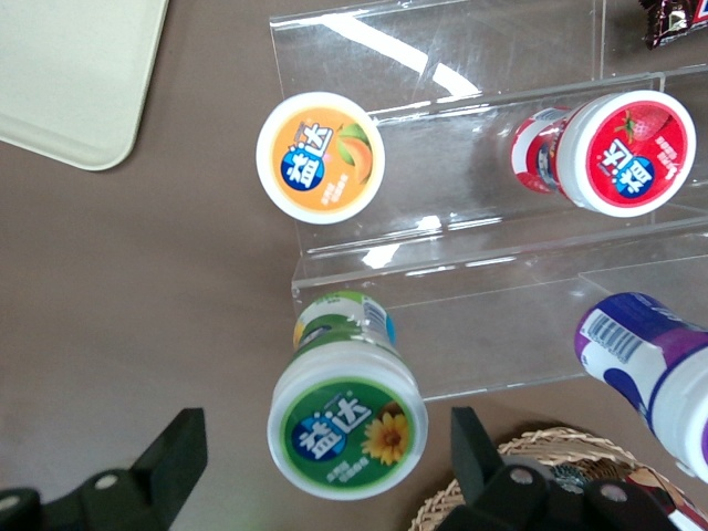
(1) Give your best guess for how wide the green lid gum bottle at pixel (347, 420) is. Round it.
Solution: 5 cm
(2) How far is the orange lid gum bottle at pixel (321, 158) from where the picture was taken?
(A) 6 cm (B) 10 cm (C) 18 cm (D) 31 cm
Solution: C
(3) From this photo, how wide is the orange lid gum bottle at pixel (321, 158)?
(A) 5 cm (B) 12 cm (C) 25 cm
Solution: A
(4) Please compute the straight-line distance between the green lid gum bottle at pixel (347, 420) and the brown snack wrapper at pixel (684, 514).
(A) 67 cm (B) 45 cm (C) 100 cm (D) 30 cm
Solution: D
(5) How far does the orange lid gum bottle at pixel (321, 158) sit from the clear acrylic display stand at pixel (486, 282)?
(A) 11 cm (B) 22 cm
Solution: A
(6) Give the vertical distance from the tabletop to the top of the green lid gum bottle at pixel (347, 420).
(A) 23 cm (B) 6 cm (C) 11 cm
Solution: A
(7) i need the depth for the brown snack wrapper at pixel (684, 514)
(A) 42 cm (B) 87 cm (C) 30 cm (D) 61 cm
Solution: C
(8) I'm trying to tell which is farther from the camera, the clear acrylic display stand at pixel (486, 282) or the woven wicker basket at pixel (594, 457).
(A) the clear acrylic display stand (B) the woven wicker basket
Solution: B
